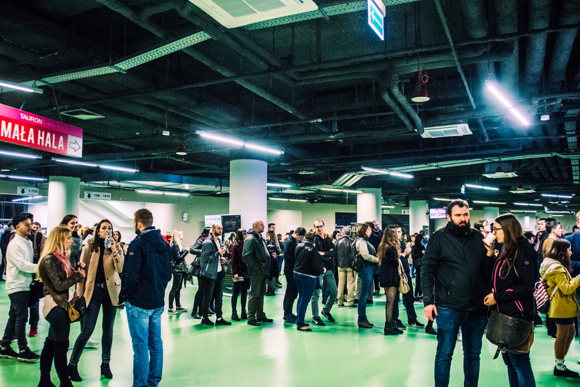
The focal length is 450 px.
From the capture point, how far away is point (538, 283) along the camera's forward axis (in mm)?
4871

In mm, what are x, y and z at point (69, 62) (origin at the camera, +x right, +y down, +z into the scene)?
(-3273, -1954, 6608)

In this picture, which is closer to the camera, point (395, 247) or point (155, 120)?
point (395, 247)

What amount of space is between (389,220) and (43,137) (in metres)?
26.6

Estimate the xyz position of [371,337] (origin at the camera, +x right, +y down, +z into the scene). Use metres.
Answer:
(1.12, 1.97, 6.08)

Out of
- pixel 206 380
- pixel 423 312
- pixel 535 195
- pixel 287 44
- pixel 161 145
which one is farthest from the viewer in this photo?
pixel 535 195

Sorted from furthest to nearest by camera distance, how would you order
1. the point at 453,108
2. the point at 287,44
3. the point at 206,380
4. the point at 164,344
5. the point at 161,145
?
the point at 161,145 → the point at 453,108 → the point at 287,44 → the point at 164,344 → the point at 206,380

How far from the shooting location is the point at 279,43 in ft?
22.5

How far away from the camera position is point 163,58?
25.5 feet

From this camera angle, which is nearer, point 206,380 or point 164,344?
point 206,380

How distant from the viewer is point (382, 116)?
35.1 feet

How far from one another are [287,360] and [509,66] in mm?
5136

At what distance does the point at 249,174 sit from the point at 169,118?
290 centimetres

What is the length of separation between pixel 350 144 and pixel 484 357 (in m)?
9.03

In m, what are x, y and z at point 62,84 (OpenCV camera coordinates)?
(-3.98, -1.91, 7.78)

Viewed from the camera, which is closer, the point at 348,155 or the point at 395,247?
the point at 395,247

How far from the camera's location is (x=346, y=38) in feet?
21.5

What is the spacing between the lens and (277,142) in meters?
10.5

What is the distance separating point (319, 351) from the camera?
209 inches

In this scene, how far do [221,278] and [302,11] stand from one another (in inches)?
176

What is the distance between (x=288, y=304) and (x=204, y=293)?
52.9 inches

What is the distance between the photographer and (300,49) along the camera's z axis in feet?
22.8

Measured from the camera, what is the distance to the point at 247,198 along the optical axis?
1228cm
